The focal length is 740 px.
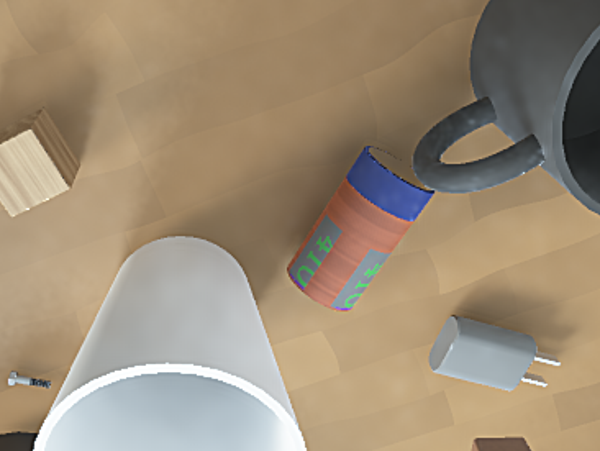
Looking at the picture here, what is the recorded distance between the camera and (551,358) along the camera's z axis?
35.8 centimetres

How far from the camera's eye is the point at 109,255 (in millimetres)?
319

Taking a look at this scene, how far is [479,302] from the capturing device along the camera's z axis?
0.350 metres

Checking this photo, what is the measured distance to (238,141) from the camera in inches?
11.96

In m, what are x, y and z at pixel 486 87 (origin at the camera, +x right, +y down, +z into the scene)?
(0.069, -0.051, 0.287)

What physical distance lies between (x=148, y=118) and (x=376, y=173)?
0.093 meters

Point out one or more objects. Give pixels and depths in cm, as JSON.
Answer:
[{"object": "cup", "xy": [172, 432], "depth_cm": 29.8}, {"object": "battery", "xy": [358, 230], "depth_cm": 29.1}, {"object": "block", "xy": [27, 163], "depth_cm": 27.0}, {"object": "bolt", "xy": [27, 381], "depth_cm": 33.6}, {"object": "plug", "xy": [486, 355], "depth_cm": 34.4}]

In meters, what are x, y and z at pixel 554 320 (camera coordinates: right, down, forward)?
(0.121, 0.046, 0.359)

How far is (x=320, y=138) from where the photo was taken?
30.7 centimetres

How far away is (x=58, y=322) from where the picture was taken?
0.330 meters

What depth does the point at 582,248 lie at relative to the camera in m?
0.344

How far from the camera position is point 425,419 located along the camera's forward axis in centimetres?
37.8
